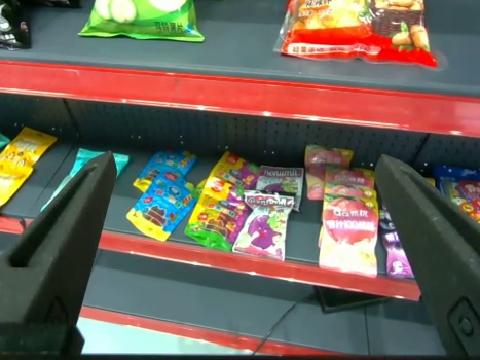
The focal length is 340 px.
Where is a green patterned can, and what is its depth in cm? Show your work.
Pixel: (135, 13)
Endpoints: (92, 10), (194, 16)
Apparent size = √((194 - 92)² + (16 - 10)²) = 102 px
Physical size ≈ 13.5 cm
Distance from the camera = focal length · physical size / apparent size = 340 · 13.5 / 102 = 45.0 cm
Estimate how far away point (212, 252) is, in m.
0.704
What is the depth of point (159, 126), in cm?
88.0
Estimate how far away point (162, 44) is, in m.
0.444
